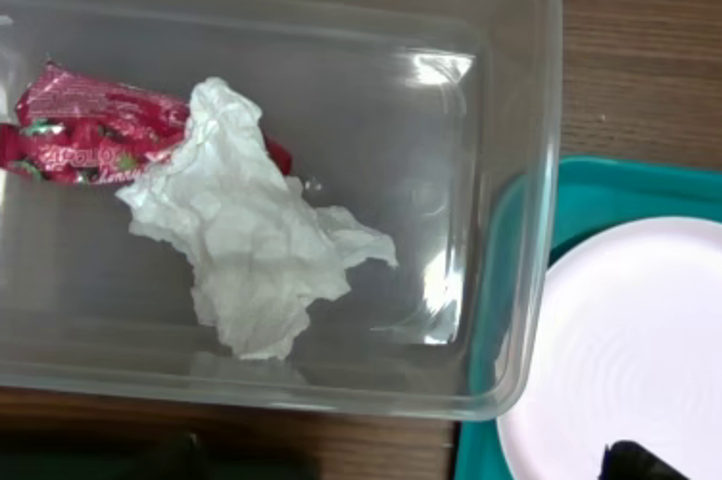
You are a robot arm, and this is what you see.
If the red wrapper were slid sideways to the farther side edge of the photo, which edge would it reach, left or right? right
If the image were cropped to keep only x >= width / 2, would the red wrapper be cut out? yes
